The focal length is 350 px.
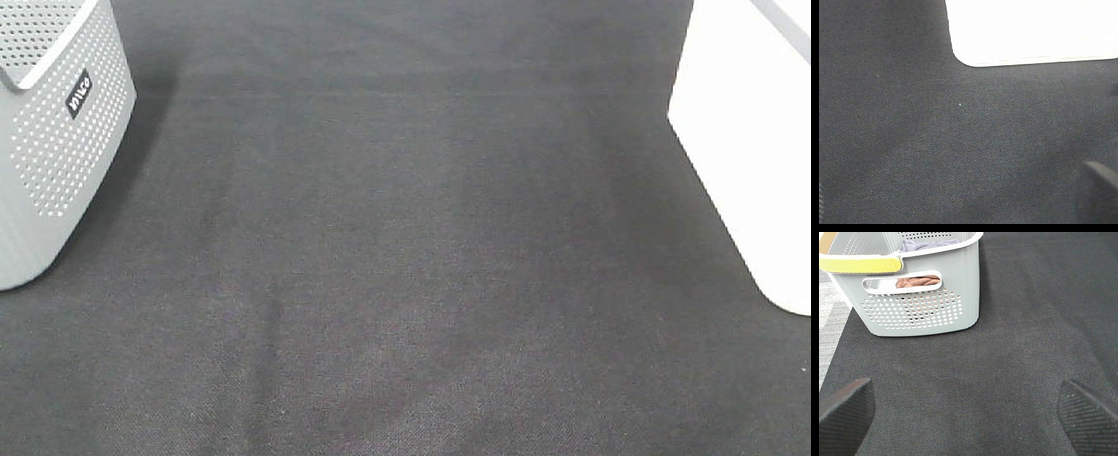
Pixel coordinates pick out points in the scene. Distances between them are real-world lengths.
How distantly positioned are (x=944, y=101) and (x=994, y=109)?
0.190 ft

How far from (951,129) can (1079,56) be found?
0.18m

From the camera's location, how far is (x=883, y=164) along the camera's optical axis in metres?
0.36

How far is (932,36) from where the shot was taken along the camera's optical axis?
0.45 metres

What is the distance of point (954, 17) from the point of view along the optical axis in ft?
1.19

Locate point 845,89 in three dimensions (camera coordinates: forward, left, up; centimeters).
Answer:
(40.5, 14.7, 2.6)

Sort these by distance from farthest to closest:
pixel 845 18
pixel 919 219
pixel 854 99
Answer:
1. pixel 845 18
2. pixel 854 99
3. pixel 919 219

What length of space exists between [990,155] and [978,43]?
0.407 feet

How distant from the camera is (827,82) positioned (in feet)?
1.34

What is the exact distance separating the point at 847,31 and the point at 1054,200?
32.8 cm

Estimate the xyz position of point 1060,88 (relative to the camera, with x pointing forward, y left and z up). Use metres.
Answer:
(0.415, -0.108, 0.027)

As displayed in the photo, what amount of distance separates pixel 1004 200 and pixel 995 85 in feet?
0.45

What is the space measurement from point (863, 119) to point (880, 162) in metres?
0.06

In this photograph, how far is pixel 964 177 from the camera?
13.98 inches

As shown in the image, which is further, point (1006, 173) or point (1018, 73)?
point (1018, 73)

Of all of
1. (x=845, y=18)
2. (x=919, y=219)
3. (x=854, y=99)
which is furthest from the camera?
(x=845, y=18)

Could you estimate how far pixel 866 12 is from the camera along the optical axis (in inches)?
18.59

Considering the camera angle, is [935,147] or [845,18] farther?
[845,18]

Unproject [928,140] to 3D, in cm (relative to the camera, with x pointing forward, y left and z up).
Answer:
(37.4, 4.3, -3.1)

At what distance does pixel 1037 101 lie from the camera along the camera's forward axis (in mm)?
405

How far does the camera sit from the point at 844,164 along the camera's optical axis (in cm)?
35.7

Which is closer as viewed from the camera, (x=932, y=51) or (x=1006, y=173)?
(x=1006, y=173)

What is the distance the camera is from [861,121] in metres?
0.38
